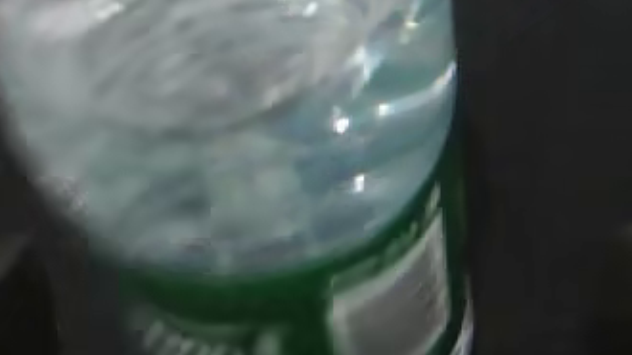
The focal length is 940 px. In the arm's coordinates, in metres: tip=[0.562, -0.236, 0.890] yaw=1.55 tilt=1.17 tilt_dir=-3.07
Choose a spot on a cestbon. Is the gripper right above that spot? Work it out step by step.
Cestbon: pixel (238, 127)
Where the gripper would land: (328, 308)
Gap right in the picture ≈ -0.004 m
Gap up in the picture ≈ 0.006 m
Picture right, in the arm's axes = (cos(yaw), sin(yaw)) = (cos(1.55), sin(1.55)) = (0.021, 1.000)
Picture up, in the arm's axes = (-sin(yaw), cos(yaw)) = (-1.000, 0.021)
Move = gap right · picture right + gap up · picture up = -0.004 · (0.021, 1.000) + 0.006 · (-1.000, 0.021) = (-0.006, -0.004) m
Goal = tip + move = (0.562, -0.236) + (-0.006, -0.004) = (0.556, -0.240) m
Length of the move = √((-0.006)² + (-0.004)²) = 0.007 m
Lined up (within 0.02 m)? 0.007 < 0.02, so yes
